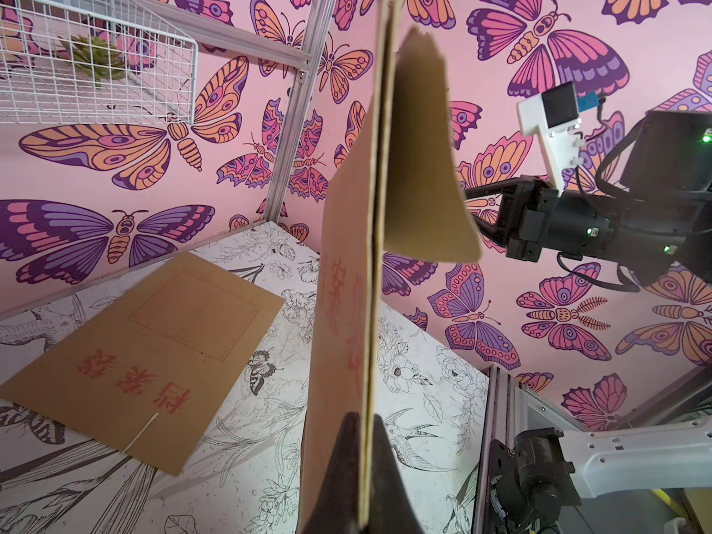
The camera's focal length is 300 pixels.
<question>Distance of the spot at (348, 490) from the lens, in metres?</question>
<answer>Roughly 0.065 metres</answer>
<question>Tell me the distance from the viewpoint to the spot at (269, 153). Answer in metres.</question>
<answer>Roughly 0.782 metres</answer>
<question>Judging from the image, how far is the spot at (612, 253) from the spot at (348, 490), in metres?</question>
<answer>Roughly 0.321 metres</answer>
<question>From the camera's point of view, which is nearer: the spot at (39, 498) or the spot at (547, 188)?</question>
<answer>The spot at (547, 188)</answer>
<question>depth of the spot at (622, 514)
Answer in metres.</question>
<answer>Roughly 0.567 metres</answer>
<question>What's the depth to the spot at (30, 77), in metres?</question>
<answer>Roughly 0.356 metres</answer>
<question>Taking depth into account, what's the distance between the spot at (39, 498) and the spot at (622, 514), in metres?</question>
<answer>Roughly 0.901 metres</answer>
